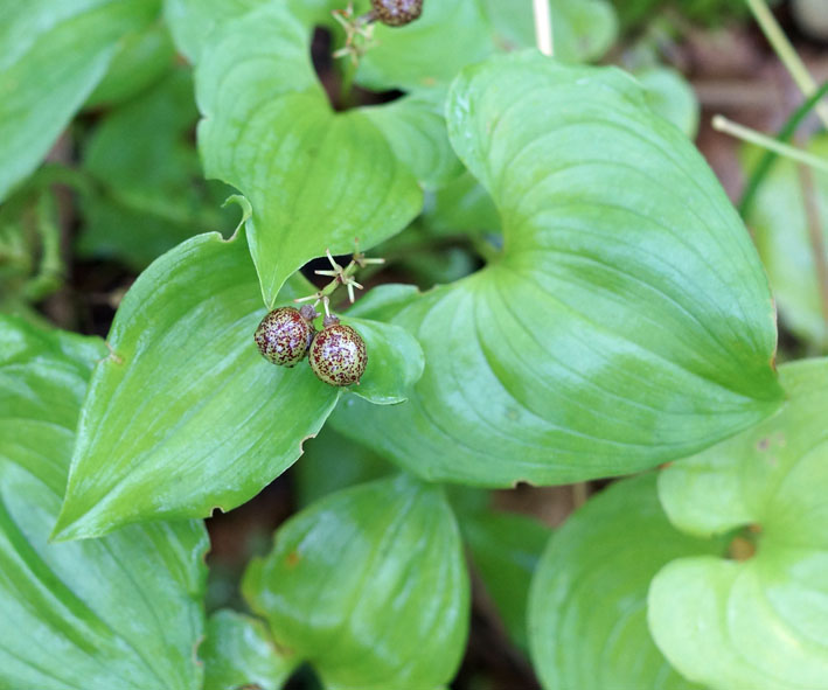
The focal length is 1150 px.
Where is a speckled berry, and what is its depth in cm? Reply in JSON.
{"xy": [338, 354], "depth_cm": 12.2}
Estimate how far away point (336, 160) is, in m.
0.15
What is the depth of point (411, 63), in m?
0.17
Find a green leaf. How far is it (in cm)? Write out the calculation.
Position in the image: (582, 294)
Edges: (547, 480), (624, 74)
Size in pixels = √((624 - 547)² + (480 - 74)²) = 413 px
Physical size ≈ 5.1 cm
Depth = focal length · physical size / size in pixels = 1150 · 5.1 / 413 = 14.2 cm
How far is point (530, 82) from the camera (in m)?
0.15
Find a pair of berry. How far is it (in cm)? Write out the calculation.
Position in the image: (319, 347)
Edges: (259, 325), (366, 364)
Size in pixels = √((366 - 259)² + (364 - 325)²) = 114 px
Physical size ≈ 1.2 cm
Depth = focal length · physical size / size in pixels = 1150 · 1.2 / 114 = 12.1 cm
